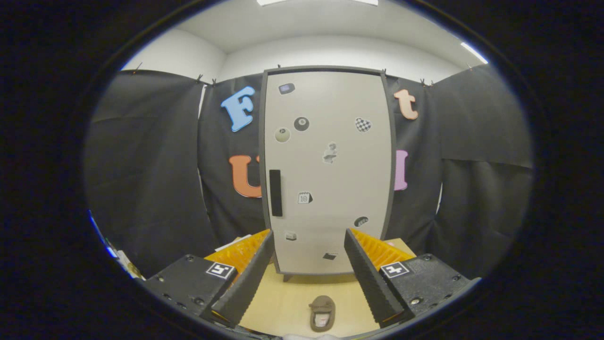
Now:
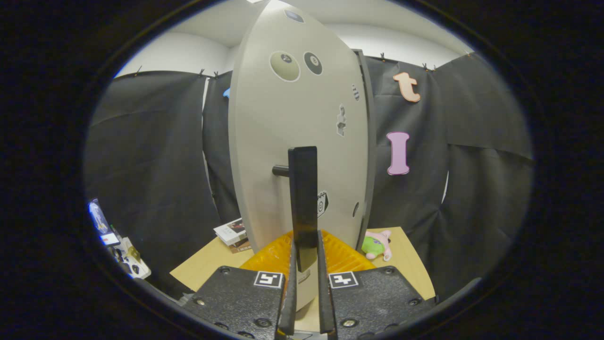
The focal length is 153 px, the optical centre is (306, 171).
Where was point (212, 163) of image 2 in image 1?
[207, 175]
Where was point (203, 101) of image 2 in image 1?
[199, 110]
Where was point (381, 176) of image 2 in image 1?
hidden
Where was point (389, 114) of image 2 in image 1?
hidden
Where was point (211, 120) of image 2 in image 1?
[206, 132]
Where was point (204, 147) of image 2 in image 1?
[200, 160]
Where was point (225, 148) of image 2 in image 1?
[221, 162]
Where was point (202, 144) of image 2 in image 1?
[198, 157]
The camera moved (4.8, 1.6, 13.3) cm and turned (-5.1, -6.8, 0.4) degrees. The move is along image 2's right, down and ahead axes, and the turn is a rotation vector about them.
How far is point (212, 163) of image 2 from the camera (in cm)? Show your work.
Match in image 1: (207, 175)
Lens distortion: too large to triangulate
Depth ≈ 100.4 cm
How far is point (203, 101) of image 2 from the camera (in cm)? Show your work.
Match in image 1: (199, 110)
Lens distortion: too large to triangulate
Depth ≈ 91.6 cm
